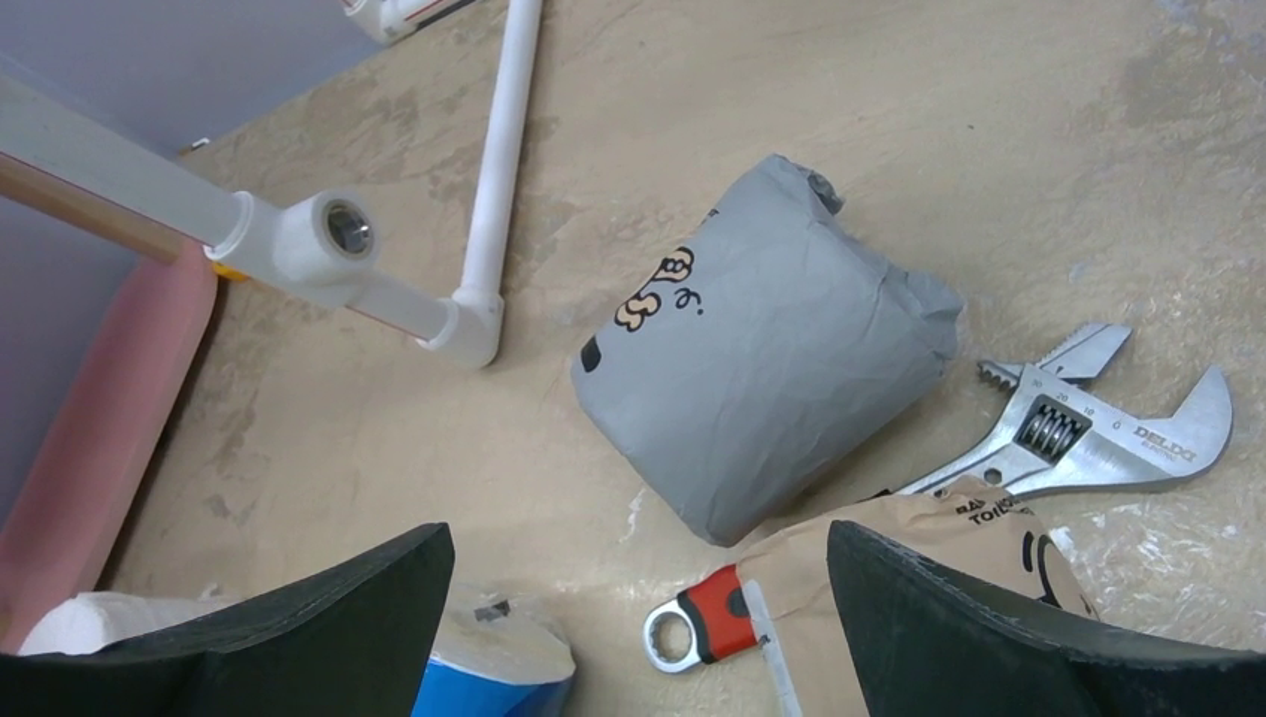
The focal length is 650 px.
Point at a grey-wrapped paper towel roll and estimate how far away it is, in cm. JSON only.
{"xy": [780, 339], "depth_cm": 23.1}
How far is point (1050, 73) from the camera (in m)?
0.313
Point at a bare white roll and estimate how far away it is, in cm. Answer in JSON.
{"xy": [99, 619], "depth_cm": 36.1}
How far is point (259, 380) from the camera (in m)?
0.549
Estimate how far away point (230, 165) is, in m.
0.716
